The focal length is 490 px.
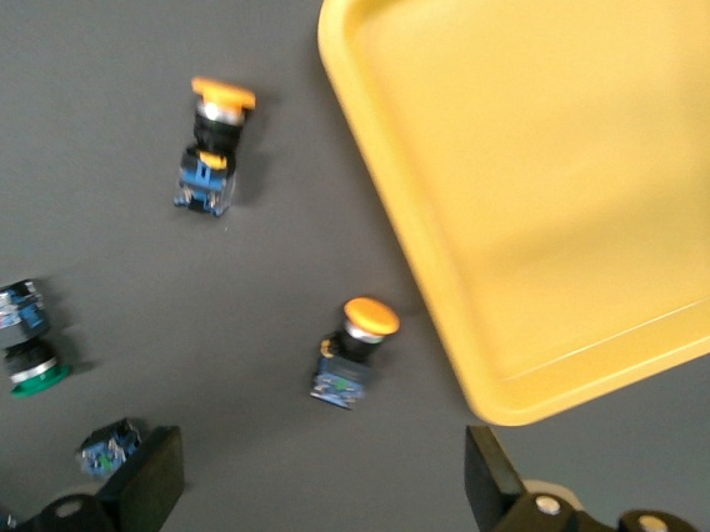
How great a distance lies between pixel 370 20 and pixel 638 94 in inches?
7.27

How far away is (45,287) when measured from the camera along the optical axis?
34.5 cm

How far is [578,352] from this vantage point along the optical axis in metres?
0.39

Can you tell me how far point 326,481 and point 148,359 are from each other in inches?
7.23

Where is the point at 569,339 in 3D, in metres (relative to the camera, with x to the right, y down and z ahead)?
(0.169, 0.058, 0.382)

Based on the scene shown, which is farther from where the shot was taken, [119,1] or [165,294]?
[165,294]

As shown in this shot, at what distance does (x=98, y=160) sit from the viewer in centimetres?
32.0

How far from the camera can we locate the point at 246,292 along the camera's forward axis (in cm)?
35.6

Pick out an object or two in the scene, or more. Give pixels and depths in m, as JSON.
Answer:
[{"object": "yellow tray", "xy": [555, 160], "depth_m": 0.336}]

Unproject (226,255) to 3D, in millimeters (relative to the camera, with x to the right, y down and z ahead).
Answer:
(-92, -8, 346)

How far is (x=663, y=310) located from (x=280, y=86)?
0.33 m

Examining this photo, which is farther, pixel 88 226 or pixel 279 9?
pixel 88 226

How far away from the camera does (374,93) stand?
31.1 centimetres

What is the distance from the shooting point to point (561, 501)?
103 millimetres

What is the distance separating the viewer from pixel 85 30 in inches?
11.63

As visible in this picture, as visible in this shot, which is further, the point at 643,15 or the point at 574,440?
the point at 574,440

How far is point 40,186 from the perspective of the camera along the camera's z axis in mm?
323

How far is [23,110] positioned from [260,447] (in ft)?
0.99
